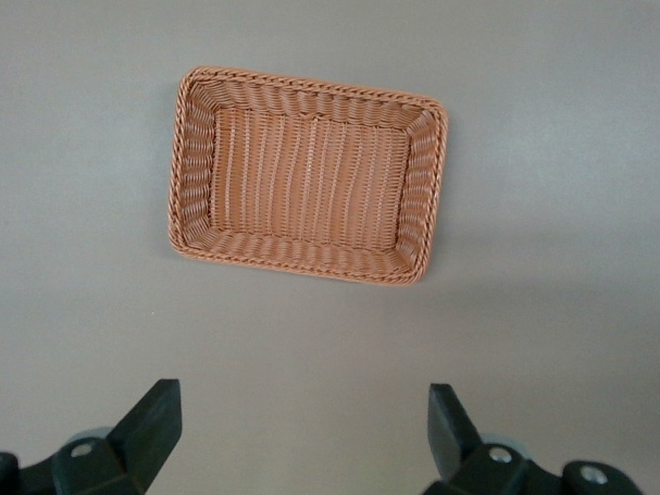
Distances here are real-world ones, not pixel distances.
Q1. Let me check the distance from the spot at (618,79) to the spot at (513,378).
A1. 45 cm

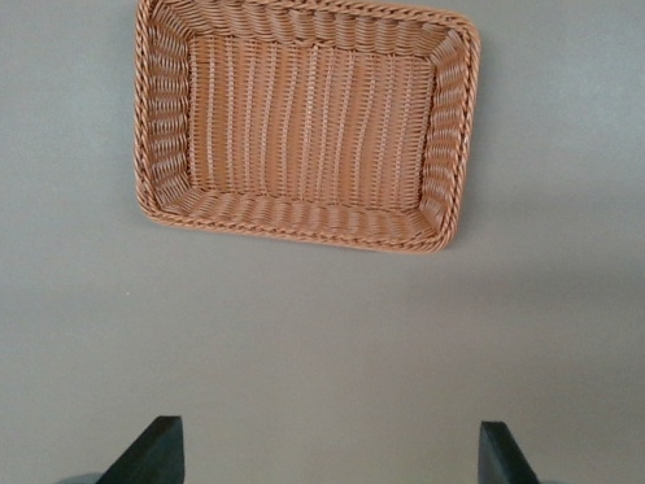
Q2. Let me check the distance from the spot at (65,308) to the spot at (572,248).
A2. 63 cm

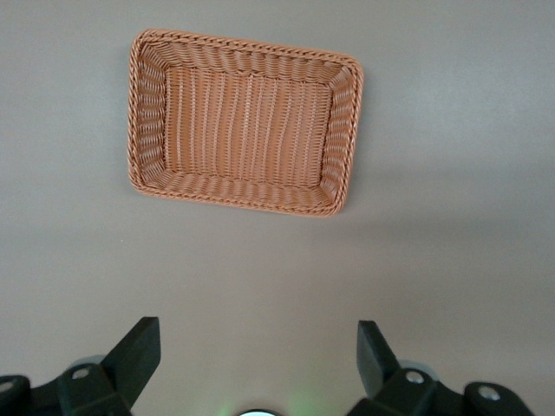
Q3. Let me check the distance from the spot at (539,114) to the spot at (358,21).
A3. 34 cm

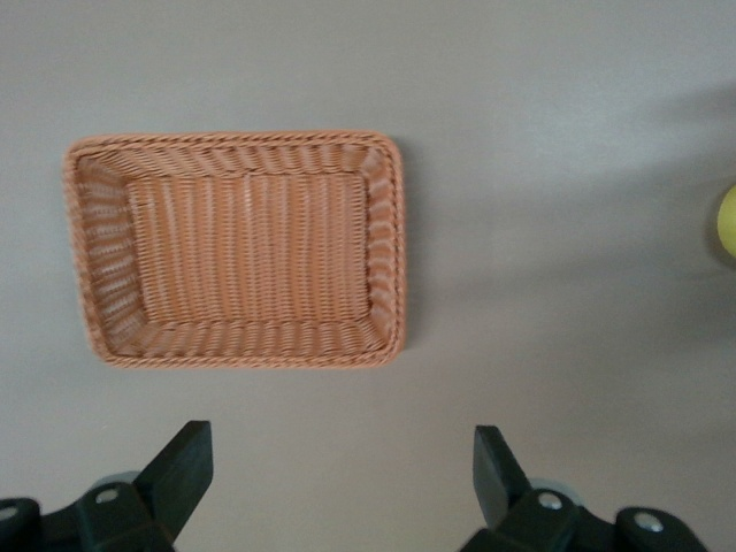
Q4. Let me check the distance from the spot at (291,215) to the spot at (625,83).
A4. 40 cm

